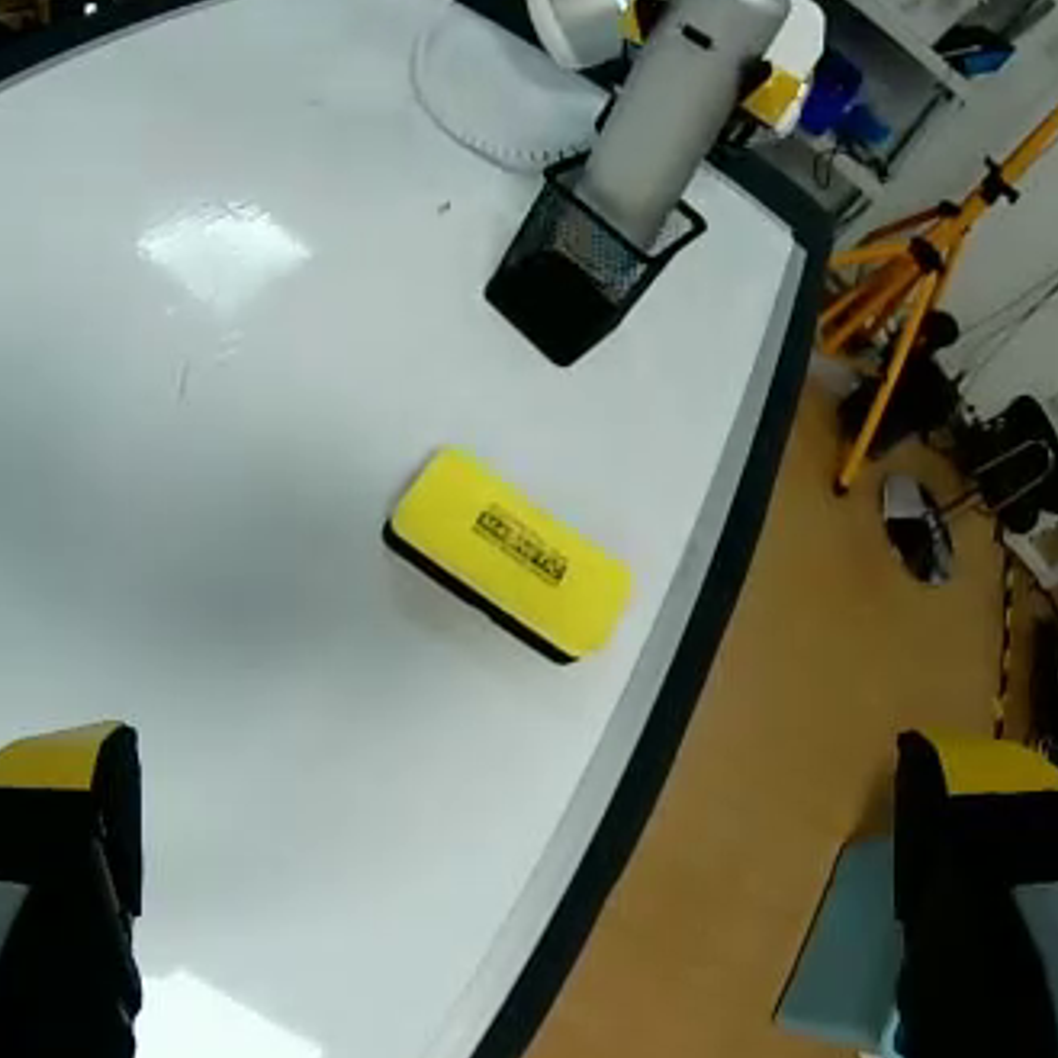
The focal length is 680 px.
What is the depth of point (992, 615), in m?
1.802
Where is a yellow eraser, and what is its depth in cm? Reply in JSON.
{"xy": [506, 557], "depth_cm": 29.2}
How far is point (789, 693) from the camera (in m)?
1.330
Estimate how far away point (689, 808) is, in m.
1.109
